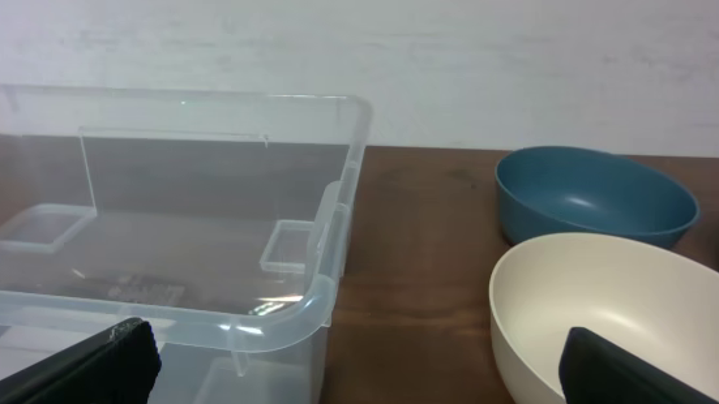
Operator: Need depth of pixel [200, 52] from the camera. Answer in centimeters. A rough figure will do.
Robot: approximately 55cm
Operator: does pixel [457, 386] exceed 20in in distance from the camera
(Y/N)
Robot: N
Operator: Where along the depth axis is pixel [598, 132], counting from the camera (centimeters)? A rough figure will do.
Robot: approximately 59cm
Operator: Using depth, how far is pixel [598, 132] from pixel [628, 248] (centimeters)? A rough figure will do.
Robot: approximately 34cm
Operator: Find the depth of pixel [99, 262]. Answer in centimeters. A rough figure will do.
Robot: approximately 37cm
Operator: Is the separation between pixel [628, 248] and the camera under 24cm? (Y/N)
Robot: N
